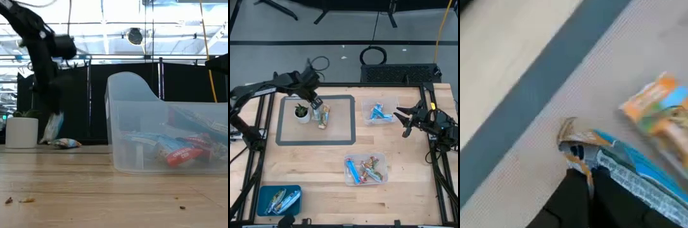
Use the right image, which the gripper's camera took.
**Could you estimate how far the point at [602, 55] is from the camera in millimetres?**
roughly 209 millimetres

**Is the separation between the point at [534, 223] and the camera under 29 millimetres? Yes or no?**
no

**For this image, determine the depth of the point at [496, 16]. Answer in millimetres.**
roughly 211 millimetres

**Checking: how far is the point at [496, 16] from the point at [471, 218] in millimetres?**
roughly 136 millimetres

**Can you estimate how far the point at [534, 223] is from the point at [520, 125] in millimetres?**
roughly 141 millimetres

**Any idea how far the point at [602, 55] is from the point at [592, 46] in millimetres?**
roughly 9 millimetres

